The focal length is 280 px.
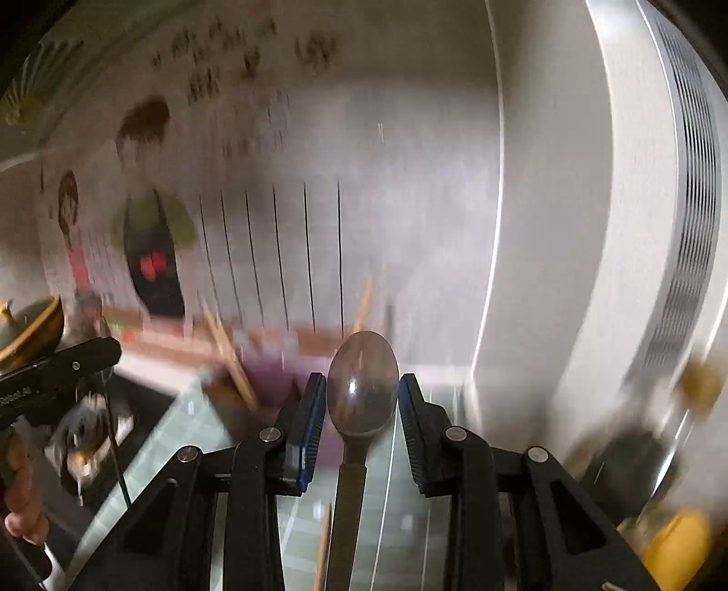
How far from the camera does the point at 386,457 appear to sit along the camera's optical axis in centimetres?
32.0

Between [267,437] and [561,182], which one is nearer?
[267,437]

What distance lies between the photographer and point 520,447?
0.601ft

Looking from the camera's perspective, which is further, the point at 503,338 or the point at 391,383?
the point at 503,338

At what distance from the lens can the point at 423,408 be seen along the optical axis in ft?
0.30

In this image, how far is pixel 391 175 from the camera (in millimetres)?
282

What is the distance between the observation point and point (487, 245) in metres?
0.30

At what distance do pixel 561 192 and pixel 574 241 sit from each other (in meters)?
0.04

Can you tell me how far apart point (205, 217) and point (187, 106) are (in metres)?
0.18

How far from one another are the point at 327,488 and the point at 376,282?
0.854ft

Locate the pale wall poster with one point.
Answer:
[255, 68]

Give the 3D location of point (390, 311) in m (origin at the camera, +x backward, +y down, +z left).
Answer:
(-0.359, 0.003, -0.034)

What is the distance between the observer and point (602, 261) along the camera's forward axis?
4.12 inches

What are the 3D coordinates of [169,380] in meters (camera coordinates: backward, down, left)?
(-0.433, 0.138, 0.373)

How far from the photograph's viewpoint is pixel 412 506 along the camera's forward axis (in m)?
0.25

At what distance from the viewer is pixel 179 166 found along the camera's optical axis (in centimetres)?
30.4

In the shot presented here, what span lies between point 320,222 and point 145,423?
42.3cm

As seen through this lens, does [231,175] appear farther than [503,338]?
Yes
